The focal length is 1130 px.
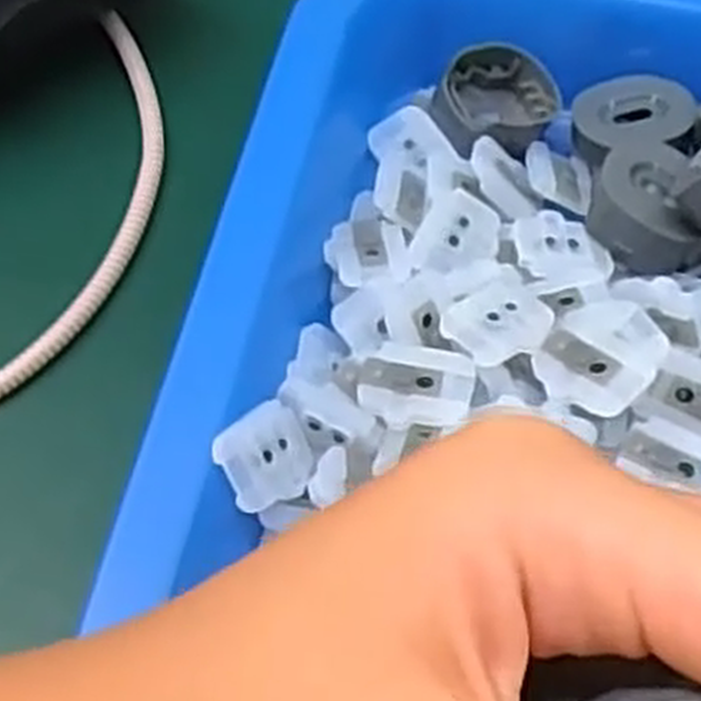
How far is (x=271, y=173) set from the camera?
0.236 metres

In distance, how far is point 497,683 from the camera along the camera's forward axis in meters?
0.118

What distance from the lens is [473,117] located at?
274 mm

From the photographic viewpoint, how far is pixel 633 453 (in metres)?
0.223

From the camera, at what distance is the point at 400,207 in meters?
0.250

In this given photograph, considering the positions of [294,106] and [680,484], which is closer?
[680,484]

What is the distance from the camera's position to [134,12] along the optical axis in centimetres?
29.3

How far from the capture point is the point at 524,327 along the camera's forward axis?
0.226m

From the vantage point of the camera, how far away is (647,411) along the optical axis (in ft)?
0.741

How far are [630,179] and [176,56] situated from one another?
0.121 metres

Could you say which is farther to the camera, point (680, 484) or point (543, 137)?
point (543, 137)

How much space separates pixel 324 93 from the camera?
24.9cm

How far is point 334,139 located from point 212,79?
0.177ft

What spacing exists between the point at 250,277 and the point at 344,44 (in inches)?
2.63

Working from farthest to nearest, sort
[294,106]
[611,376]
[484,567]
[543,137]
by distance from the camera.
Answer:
[543,137]
[294,106]
[611,376]
[484,567]

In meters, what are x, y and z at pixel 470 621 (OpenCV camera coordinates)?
(0.012, 0.028, 0.117)

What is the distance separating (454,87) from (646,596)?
0.179 metres

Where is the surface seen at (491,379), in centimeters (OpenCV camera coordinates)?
(2.8, 0.6, 22.6)

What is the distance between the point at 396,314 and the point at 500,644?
0.384 ft

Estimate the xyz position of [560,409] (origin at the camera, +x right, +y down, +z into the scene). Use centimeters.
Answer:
(4.0, 1.1, 21.9)

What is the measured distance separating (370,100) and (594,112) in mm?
52

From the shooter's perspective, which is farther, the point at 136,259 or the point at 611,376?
the point at 136,259

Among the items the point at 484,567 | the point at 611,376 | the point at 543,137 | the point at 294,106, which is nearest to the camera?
the point at 484,567
